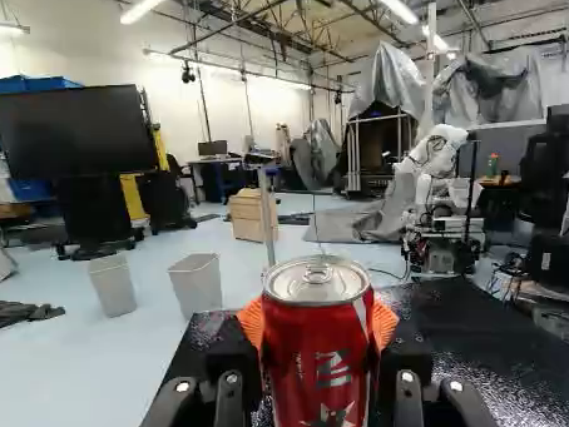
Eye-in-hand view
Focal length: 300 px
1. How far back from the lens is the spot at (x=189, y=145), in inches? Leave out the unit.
283
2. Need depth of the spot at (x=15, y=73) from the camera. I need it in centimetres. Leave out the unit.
526
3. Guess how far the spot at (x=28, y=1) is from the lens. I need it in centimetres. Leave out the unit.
530
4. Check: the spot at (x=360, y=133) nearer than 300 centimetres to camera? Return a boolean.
false
